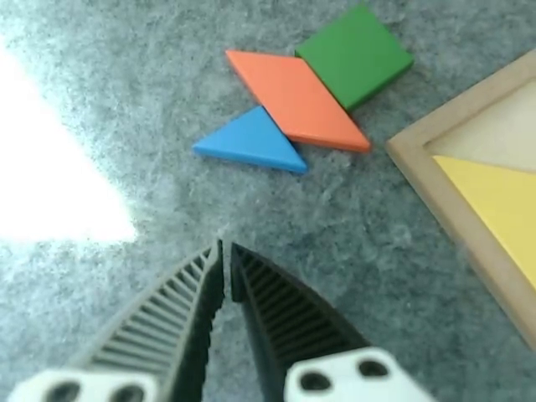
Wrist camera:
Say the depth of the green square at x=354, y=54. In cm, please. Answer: 14.4 centimeters
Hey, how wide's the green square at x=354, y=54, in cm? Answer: 3.2 centimeters
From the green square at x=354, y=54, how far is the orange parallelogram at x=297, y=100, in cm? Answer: 2.8 centimeters
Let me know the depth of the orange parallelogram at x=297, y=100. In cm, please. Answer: 14.3 centimeters
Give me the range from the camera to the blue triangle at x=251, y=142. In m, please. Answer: 0.139 meters
